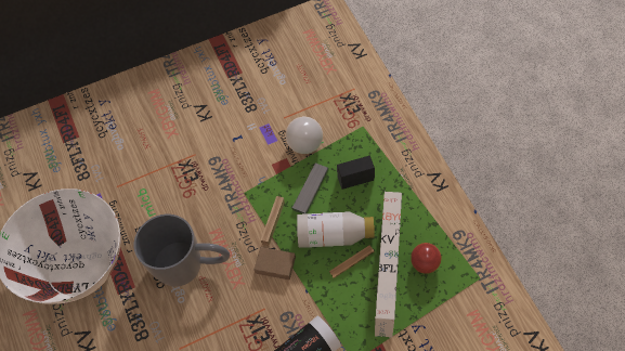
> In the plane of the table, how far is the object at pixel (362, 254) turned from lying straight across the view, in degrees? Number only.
33
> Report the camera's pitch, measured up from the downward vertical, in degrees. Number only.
28
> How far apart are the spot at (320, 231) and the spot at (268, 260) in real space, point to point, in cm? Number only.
8.5
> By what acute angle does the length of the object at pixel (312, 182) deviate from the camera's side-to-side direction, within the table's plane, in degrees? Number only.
65
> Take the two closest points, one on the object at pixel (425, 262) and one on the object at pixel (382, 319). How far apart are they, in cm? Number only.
1.9
